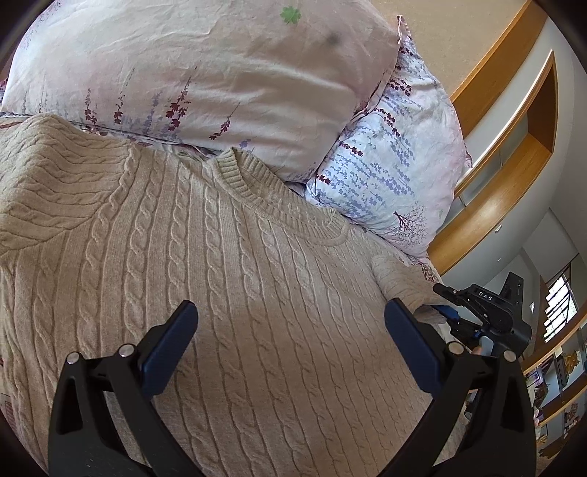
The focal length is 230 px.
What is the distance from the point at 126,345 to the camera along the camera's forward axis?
0.061 m

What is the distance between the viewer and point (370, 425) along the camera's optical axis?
12.1 centimetres

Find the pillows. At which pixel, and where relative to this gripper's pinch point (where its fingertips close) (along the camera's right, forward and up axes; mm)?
[206,73], offset (-78, 24, 186)

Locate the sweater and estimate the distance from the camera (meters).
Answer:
(228, 294), 0.144 meters

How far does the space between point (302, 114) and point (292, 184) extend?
116 mm

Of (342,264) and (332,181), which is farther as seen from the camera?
(332,181)

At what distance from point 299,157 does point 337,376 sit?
0.826 ft

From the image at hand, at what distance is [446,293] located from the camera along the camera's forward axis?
0.874 ft

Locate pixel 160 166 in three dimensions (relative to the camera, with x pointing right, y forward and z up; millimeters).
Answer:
(-122, 176, 67)

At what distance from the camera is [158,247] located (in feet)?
0.428

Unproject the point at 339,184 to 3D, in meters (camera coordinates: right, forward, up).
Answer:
(0.071, 0.325, 0.082)

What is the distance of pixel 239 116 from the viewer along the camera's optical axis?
207 mm

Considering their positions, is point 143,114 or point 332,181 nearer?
point 143,114

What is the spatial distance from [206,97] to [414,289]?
0.324 meters

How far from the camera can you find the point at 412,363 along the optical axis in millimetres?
72

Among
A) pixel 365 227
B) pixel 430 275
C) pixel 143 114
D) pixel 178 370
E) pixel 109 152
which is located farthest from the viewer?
pixel 430 275

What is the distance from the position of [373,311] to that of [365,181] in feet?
0.652

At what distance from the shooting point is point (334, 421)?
0.372ft

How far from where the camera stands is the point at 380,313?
232 millimetres
